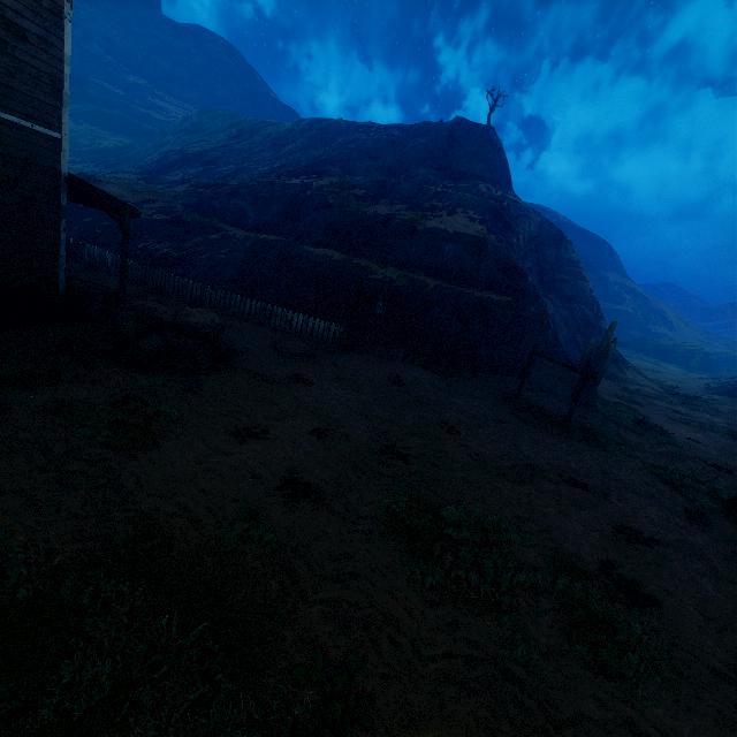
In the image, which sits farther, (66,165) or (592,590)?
(66,165)

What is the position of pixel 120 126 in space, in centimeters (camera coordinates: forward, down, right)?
(7994, -5258, -5383)

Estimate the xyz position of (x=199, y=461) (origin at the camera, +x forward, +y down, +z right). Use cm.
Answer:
(630, 159, -289)

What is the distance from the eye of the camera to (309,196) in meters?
27.4

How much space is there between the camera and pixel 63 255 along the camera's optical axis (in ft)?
33.9

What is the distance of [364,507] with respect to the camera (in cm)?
626

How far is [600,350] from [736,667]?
1825 cm

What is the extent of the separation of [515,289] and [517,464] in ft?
47.0

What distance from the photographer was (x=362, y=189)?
101 ft

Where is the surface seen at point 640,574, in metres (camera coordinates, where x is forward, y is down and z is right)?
(6.39, 3.57, 4.73)

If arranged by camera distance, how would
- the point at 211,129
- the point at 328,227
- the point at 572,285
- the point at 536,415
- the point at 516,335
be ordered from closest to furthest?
the point at 536,415 < the point at 516,335 < the point at 328,227 < the point at 572,285 < the point at 211,129

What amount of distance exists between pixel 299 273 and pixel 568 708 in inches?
716

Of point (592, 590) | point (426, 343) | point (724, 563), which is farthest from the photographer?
point (426, 343)

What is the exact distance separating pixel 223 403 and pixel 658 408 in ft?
81.3

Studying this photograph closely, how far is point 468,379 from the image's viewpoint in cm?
1648

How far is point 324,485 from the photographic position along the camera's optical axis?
21.4 ft

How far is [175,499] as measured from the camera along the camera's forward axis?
538cm

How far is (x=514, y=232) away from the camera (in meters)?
29.3

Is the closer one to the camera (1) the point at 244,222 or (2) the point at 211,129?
(1) the point at 244,222

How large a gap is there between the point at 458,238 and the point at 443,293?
5.37 meters

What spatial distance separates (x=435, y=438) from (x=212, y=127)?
71260 millimetres

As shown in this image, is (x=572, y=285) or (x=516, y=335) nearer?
(x=516, y=335)

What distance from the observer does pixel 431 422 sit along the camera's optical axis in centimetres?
1068
